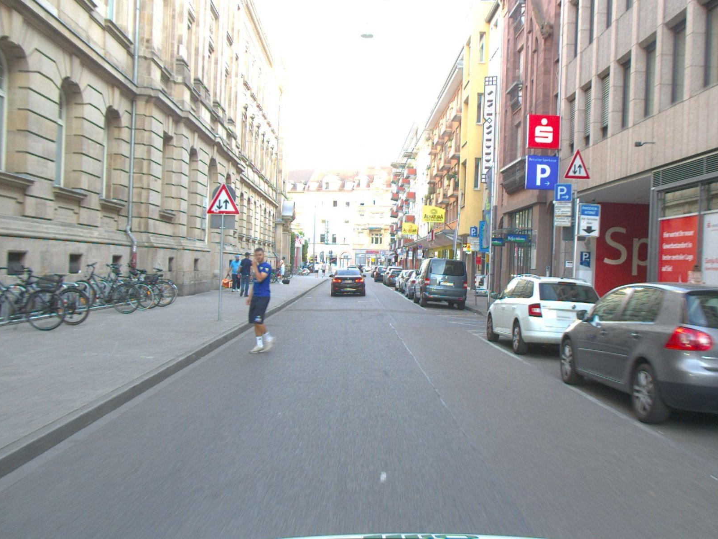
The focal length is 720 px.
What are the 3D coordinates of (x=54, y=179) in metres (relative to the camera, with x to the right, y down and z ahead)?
(-7.56, -2.12, 18.26)

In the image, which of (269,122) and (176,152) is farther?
(269,122)

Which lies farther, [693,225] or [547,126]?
[547,126]

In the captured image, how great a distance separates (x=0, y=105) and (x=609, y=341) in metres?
14.0

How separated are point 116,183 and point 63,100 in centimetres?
398

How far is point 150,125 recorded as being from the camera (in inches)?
962

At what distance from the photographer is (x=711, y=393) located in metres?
7.12

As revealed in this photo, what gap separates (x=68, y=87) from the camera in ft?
64.4

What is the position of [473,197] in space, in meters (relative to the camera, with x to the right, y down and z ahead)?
(6.96, -4.15, 43.65)

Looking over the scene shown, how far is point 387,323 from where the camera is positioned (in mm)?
19020

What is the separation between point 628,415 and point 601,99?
17.8 meters

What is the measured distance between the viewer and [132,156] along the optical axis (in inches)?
958

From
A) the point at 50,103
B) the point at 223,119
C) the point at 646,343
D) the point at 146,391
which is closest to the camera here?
the point at 646,343

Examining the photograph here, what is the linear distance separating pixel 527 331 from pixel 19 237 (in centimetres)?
1091

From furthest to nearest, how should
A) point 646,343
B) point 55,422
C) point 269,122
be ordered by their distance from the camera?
point 269,122 > point 646,343 > point 55,422

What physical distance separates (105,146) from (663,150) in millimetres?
16591

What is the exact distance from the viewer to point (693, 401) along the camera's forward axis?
7.20m

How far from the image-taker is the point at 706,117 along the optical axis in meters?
16.1

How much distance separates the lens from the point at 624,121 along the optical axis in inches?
858

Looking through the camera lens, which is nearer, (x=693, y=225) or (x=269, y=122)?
(x=693, y=225)

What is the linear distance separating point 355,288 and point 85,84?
19.3 m

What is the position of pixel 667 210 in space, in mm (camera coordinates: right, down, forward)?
(7962, -1441, 18455)

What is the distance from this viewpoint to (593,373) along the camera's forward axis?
939 centimetres
